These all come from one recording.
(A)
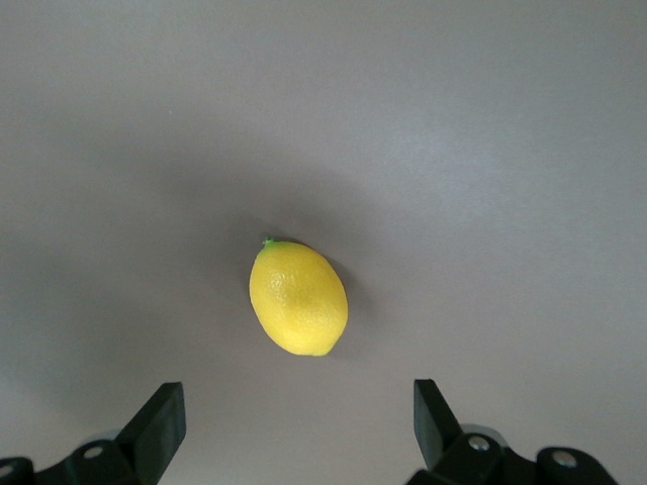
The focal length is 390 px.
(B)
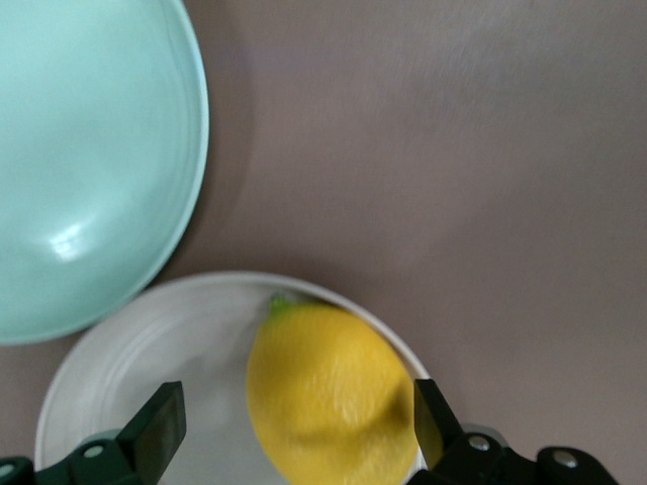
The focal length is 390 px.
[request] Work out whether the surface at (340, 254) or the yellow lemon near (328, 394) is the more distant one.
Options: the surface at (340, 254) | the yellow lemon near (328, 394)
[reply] the surface at (340, 254)
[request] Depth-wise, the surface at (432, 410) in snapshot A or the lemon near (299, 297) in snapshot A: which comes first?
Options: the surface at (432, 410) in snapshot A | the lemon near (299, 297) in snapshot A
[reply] the surface at (432, 410) in snapshot A
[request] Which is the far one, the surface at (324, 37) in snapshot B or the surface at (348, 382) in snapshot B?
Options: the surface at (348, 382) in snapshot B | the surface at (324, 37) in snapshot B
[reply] the surface at (324, 37) in snapshot B
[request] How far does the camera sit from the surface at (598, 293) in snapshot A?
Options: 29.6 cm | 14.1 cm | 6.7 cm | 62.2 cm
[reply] 29.6 cm
